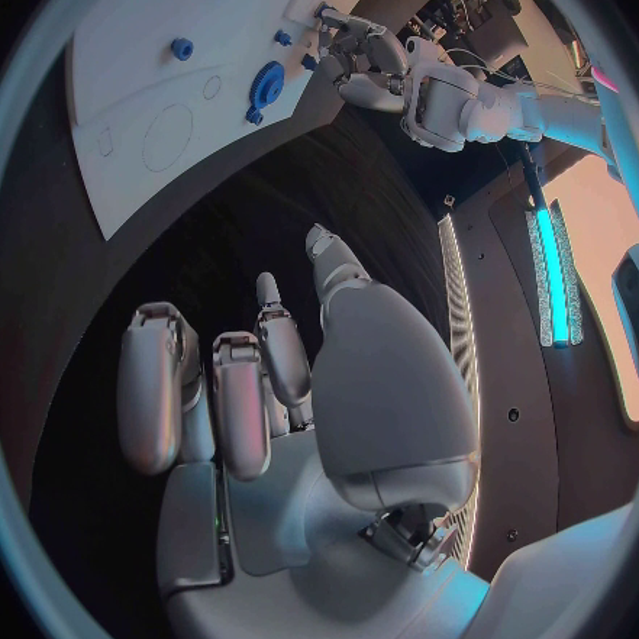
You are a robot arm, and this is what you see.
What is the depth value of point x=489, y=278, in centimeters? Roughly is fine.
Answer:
131
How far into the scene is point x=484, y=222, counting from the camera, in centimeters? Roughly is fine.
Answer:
158
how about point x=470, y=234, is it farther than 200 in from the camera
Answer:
No.
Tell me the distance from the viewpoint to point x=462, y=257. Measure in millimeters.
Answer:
1736
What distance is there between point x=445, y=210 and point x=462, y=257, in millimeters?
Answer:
1045
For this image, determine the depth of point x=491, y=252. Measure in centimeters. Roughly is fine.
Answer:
136
